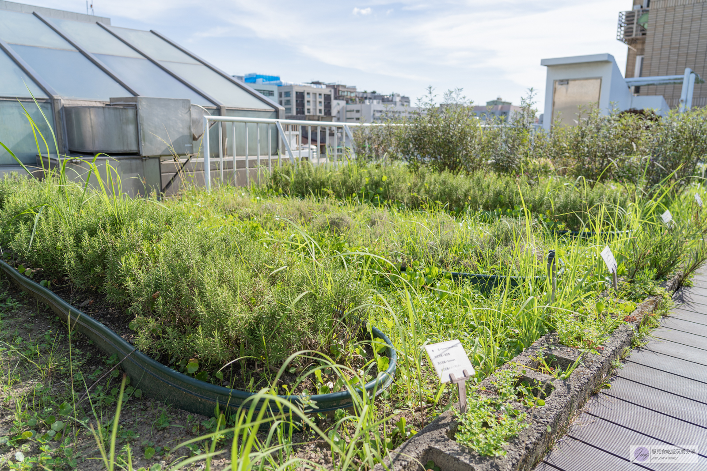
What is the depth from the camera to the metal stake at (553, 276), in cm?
197.8
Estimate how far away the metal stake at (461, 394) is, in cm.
129.7
